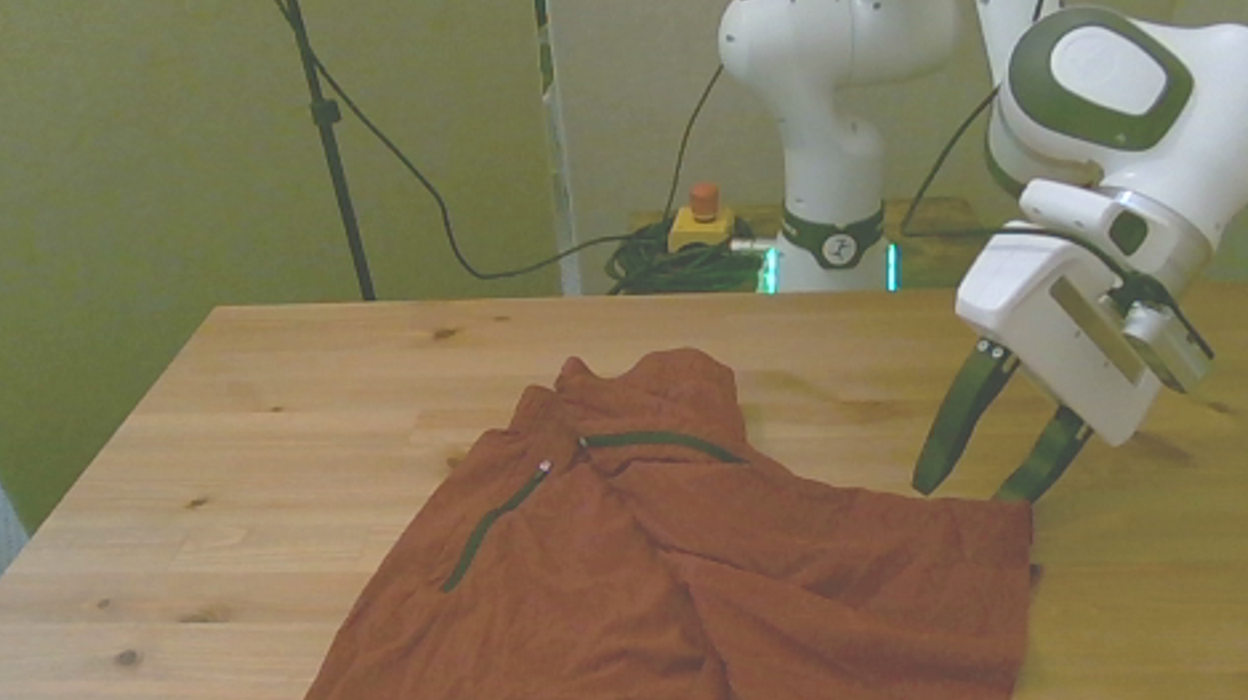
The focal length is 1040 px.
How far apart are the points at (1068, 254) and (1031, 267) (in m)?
0.024
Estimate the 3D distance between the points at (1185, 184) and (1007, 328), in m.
0.146
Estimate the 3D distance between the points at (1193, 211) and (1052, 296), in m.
0.102
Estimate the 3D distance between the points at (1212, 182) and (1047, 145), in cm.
9.9
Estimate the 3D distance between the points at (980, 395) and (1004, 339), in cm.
3.6
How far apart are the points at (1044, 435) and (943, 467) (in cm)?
10.7
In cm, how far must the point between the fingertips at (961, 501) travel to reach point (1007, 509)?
4.3
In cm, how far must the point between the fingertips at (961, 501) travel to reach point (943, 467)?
5.1
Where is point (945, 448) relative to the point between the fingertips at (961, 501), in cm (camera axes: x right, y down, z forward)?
-2.0, -3.7, -3.6
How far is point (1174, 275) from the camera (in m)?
0.628
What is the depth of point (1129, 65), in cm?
62.5
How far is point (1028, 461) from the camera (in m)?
0.699
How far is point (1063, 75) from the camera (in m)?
0.636
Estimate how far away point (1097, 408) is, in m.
0.680
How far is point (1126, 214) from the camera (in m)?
0.601
